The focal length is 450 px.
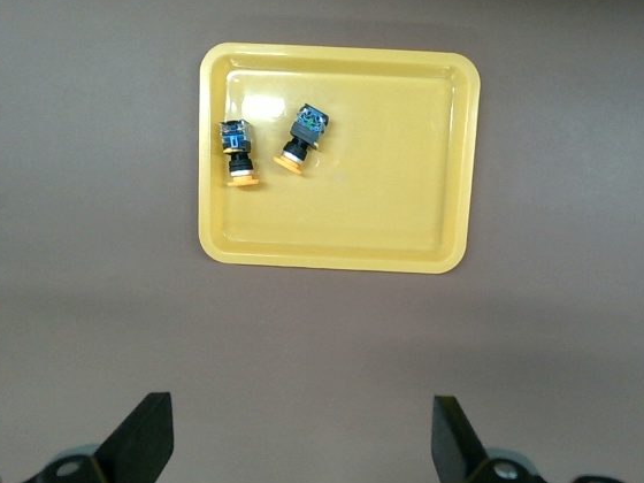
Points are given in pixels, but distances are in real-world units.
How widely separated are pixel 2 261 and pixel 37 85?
23.8 centimetres

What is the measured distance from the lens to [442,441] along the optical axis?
133mm

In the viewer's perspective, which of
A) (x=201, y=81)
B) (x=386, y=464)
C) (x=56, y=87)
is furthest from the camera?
(x=386, y=464)

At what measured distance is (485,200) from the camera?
1.855 feet

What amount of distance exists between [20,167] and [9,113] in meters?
0.069

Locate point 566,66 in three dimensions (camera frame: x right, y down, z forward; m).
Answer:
(0.303, -0.218, 0.538)

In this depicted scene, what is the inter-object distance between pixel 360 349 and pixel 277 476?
0.224m

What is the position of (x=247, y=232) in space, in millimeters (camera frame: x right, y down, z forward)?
(-97, -11, 587)

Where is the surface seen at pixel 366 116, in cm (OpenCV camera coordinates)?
(5.6, -15.7, 55.9)

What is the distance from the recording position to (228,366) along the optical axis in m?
0.613

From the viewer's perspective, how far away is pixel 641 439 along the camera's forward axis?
59.7 cm

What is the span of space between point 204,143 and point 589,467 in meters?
0.682

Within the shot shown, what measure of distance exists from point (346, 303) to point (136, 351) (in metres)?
0.297

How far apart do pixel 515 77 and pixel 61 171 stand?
0.593 meters

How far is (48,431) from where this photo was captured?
2.096 ft

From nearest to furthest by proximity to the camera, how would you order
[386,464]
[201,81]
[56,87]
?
[201,81] → [56,87] → [386,464]

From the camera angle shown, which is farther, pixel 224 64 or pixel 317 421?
pixel 317 421

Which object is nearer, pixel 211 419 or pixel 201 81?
pixel 201 81

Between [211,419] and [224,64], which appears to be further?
[211,419]

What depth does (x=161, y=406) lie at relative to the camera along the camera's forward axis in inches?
5.61

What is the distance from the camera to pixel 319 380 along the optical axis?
609 mm

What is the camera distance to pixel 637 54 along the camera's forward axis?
1.746 ft

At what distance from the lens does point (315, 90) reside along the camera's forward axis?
1.829 ft
